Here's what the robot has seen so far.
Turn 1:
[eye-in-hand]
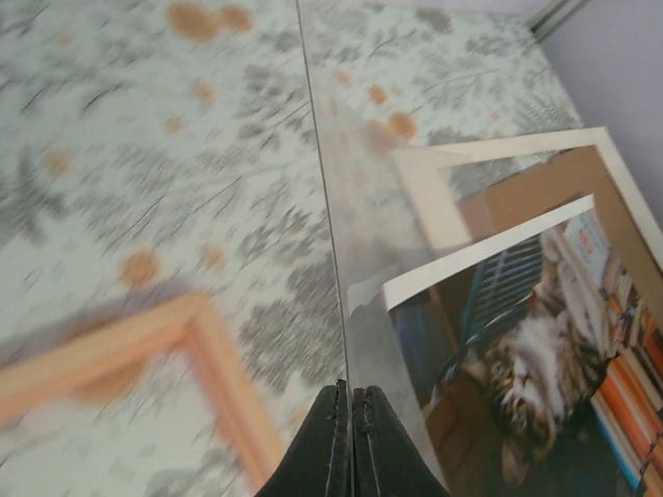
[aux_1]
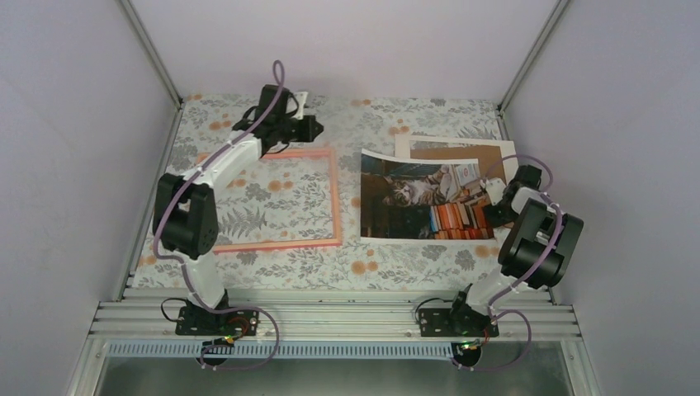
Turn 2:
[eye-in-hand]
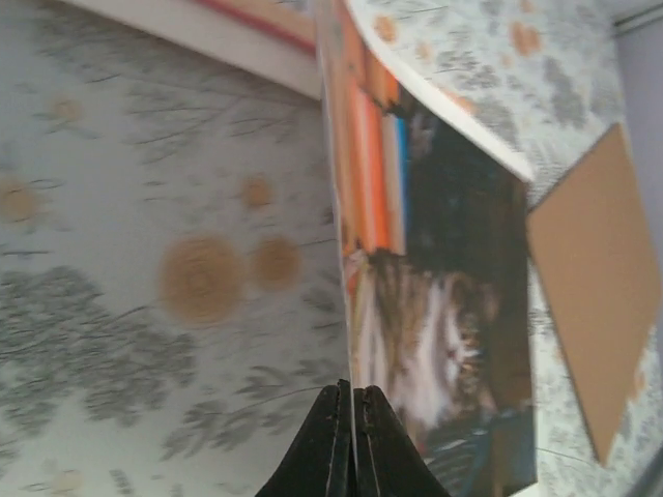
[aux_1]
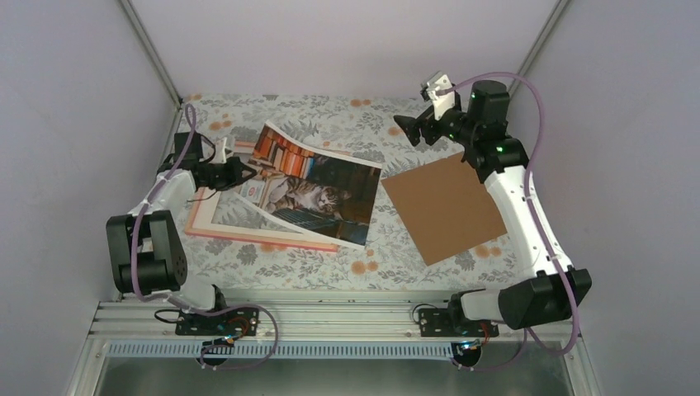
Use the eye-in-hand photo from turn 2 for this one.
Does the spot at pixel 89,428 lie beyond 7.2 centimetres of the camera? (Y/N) Y
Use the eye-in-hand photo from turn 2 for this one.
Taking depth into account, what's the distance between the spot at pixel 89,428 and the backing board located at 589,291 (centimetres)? Approx. 53.7 centimetres
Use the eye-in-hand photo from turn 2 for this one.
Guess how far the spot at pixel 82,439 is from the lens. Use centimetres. Approx. 17.1 centimetres
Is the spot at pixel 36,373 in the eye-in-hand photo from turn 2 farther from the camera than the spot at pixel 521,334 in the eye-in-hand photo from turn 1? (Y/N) N
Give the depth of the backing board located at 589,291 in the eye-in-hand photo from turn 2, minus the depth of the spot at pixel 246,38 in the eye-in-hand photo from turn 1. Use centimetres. 15.1 centimetres
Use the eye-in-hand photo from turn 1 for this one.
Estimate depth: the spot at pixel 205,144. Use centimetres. Approx. 32.3 centimetres
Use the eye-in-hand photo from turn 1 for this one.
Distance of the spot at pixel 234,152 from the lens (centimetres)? Approx. 33.1 centimetres
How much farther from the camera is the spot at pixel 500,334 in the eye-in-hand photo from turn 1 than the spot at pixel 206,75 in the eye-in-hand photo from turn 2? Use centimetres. 15.3 centimetres
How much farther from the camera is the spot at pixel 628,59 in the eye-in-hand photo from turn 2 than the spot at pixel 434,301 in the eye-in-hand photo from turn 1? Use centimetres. 40.4 centimetres
